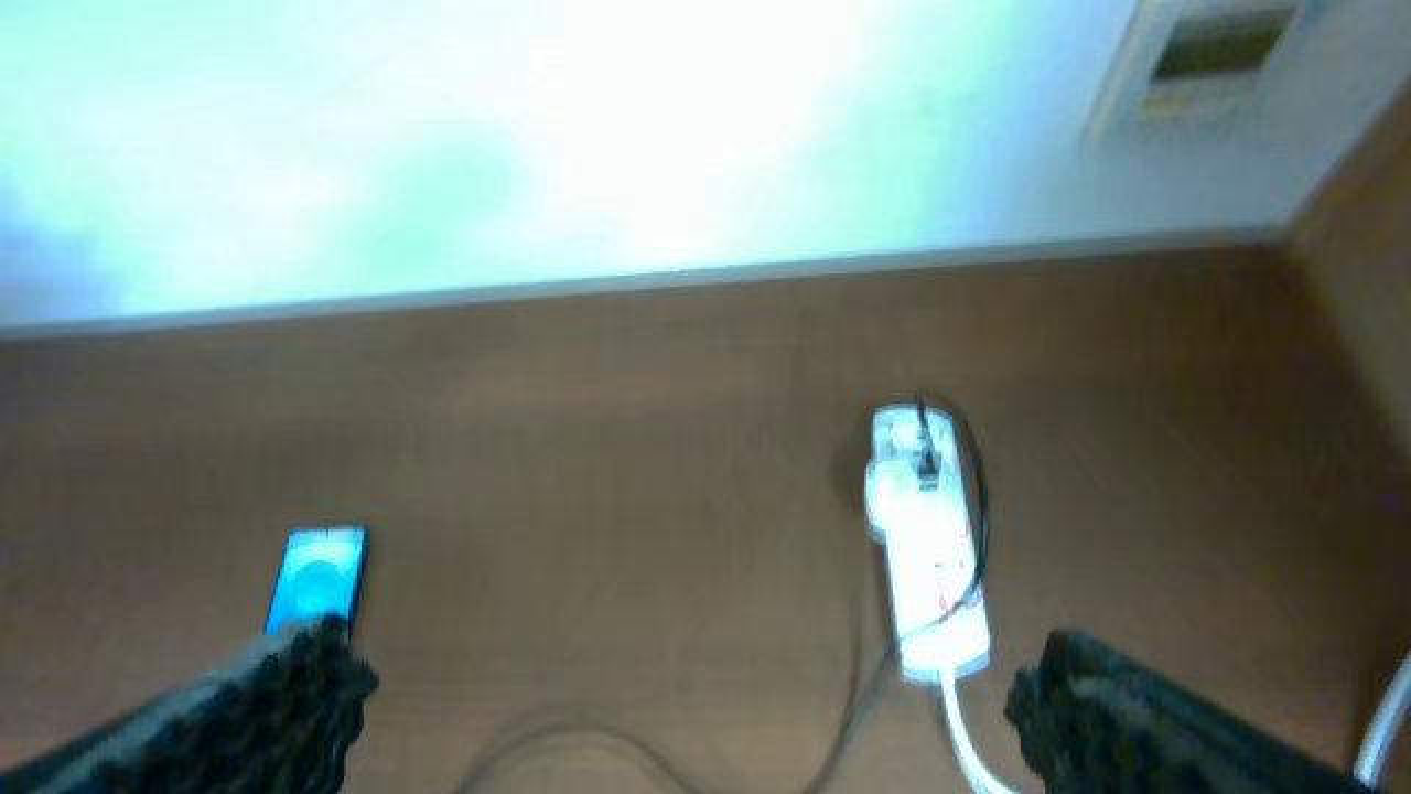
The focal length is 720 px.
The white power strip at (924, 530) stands 5.9 cm high.
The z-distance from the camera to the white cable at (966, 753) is 50.3 cm.
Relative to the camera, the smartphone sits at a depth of 61.8 cm.
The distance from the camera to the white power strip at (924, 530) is 56.2 cm.
